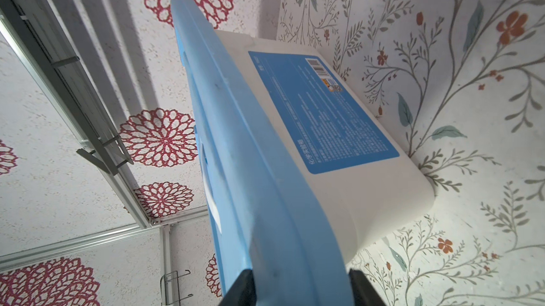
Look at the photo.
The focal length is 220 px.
**Question:** distance from fingertips to the blue lid?
1: 0.022 m 2: 0.033 m 3: 0.015 m
**Answer:** 2

